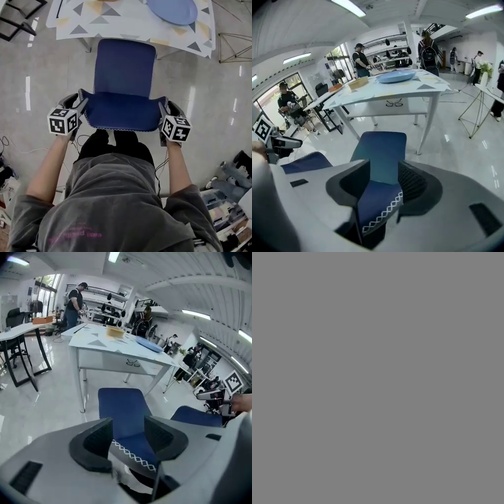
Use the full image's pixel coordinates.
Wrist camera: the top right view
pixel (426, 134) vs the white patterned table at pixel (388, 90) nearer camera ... white patterned table at pixel (388, 90)
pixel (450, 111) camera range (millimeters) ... 1024
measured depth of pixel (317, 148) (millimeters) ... 1355
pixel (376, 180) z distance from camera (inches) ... 14.6
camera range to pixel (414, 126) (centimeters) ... 107.0
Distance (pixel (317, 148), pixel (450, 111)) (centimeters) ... 278.9
